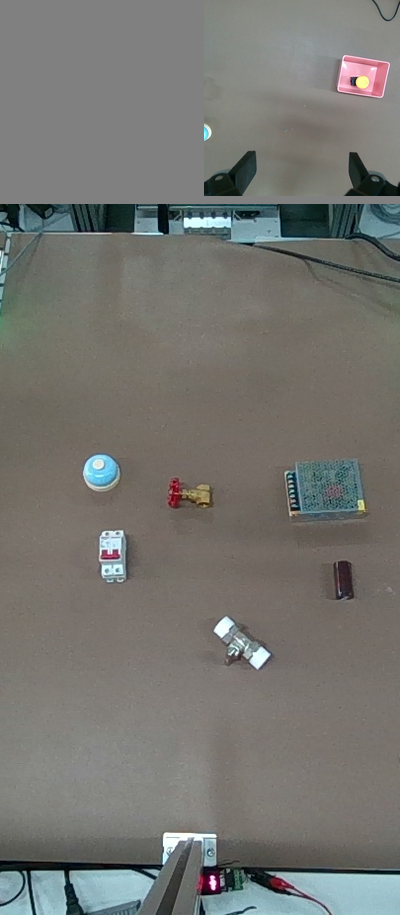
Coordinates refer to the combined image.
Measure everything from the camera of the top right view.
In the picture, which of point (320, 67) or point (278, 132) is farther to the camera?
point (278, 132)

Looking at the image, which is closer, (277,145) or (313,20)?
(313,20)

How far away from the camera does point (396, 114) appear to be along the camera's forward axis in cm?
54.5

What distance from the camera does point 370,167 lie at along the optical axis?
583 millimetres

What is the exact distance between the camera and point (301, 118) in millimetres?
564

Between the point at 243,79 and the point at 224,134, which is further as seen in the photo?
the point at 224,134

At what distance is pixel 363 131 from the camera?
562mm

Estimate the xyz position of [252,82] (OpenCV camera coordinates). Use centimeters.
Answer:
(-16.6, -5.3, 55.1)

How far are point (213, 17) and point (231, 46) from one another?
10.1cm

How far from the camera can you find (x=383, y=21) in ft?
1.635

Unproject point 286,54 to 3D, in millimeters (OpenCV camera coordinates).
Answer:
(-50, -144, 531)

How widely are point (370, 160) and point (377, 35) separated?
45.4cm

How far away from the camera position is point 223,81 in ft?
1.822

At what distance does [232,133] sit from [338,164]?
0.405 metres

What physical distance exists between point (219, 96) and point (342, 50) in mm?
449

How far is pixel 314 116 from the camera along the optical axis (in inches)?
22.08

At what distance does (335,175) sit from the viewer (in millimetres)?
594
